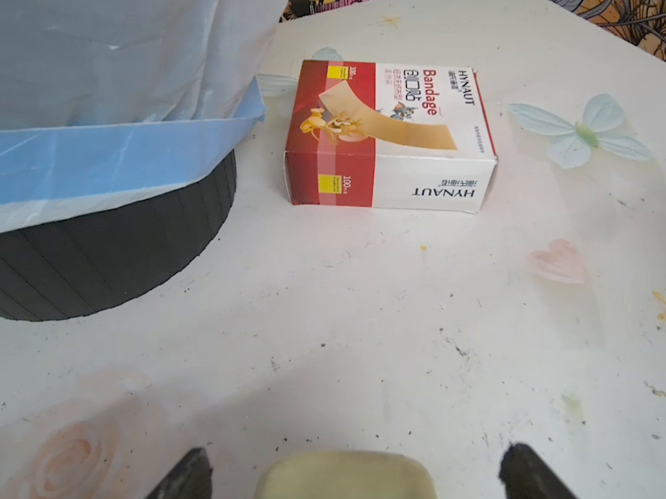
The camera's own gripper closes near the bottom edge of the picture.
need to line the fingers up with the bandage box at x=391, y=141, which way, left or right?
Right
what is distance of the bandage box at x=391, y=141 to the camera
26.8 centimetres
